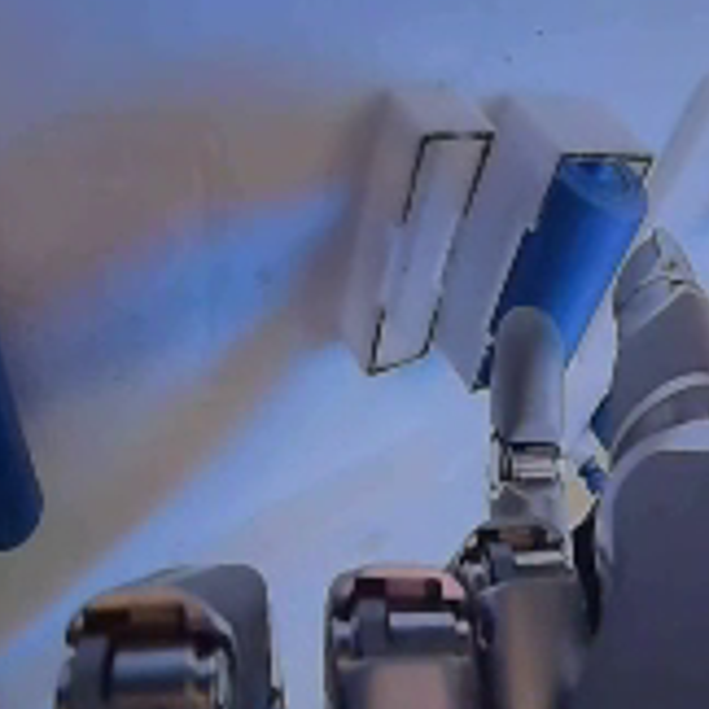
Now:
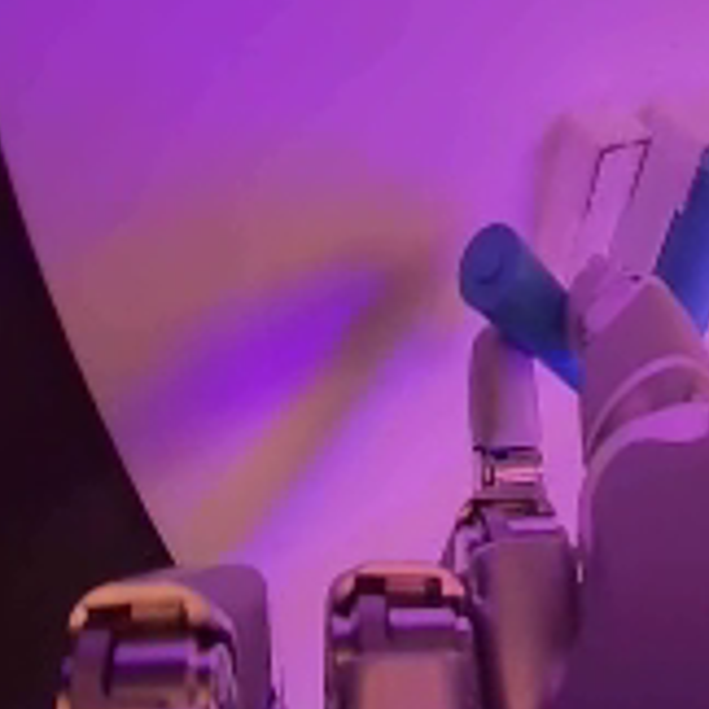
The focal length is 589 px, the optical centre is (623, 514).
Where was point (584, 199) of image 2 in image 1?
[404, 194]
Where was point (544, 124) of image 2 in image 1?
[363, 100]
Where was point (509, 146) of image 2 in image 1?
[316, 121]
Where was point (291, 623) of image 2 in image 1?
hidden
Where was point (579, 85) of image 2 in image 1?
[411, 57]
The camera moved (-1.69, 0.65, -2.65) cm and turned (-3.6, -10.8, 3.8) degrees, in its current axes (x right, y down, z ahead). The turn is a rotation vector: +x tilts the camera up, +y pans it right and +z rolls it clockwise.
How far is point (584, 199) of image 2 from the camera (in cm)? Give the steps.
Match in image 1: (404, 194)
Lens distortion: too large to triangulate
Depth by eye: about 13.6 cm
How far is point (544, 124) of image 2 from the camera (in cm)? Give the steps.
Match in image 1: (363, 100)
Lens distortion: too large to triangulate
Depth by eye: about 12.6 cm
